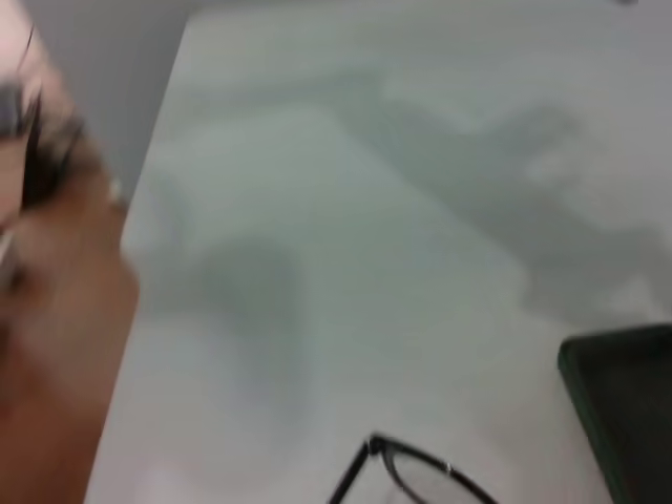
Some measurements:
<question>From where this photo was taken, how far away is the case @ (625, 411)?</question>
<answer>30.9 centimeters.</answer>
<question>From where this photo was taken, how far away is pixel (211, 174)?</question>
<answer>45.9 centimeters.</answer>
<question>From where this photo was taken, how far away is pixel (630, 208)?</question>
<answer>39.9 centimeters.</answer>
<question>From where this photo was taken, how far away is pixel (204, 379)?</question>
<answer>34.9 centimeters.</answer>
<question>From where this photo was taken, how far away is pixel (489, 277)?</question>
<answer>37.6 centimeters.</answer>
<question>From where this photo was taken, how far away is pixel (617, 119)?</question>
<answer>45.7 centimeters.</answer>
